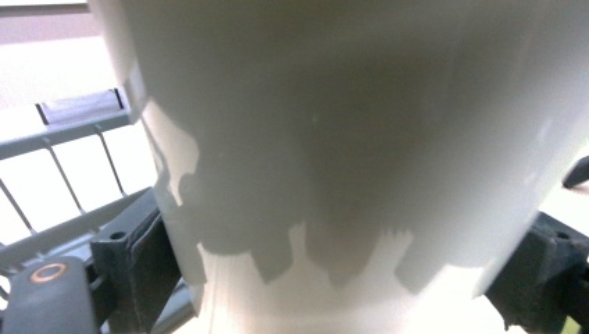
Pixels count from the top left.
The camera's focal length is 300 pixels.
[INFO] more distant of the spot at (24, 96) / the spot at (25, 155): spot at (24, 96)
[INFO] camera depth of the spot at (14, 86) (metres): 1.20
[INFO] closer to viewer the spot at (563, 212) vs the spot at (93, 68): spot at (563, 212)
[INFO] farther from viewpoint the spot at (45, 112) vs the spot at (36, 67): spot at (45, 112)
